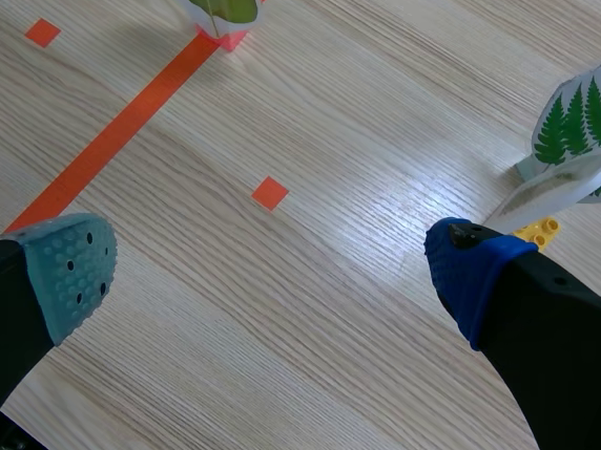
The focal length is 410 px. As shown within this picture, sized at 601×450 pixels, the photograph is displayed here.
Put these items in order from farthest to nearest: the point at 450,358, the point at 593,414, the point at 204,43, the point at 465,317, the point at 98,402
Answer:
the point at 204,43 → the point at 450,358 → the point at 98,402 → the point at 465,317 → the point at 593,414

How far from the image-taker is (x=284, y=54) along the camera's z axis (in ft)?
1.082

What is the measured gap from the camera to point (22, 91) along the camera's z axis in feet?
0.997

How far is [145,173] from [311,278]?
140 mm

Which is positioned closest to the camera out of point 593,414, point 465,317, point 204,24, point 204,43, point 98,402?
point 593,414

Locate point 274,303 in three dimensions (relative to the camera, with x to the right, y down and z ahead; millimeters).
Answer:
(-17, 53, 278)

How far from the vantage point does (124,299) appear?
27.1 cm

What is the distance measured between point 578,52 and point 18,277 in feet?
1.443

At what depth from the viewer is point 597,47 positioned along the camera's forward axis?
358mm

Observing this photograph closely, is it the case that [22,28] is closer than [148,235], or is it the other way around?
[148,235]

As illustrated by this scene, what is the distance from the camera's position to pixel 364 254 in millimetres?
292

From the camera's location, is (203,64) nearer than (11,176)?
No

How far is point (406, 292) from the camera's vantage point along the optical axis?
28.7 cm

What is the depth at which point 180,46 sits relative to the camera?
32.4 cm

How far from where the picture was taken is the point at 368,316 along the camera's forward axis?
0.921 feet

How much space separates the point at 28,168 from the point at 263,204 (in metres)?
0.166

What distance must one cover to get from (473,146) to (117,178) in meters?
0.270

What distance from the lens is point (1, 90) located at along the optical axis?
0.993ft

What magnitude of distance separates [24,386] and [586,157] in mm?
358

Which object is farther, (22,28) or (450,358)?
(22,28)

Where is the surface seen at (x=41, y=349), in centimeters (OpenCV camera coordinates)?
(-5.8, 2.8, 9.3)

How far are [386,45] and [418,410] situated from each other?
28.2 centimetres

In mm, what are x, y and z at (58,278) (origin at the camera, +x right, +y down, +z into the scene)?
(-55, 12, 94)
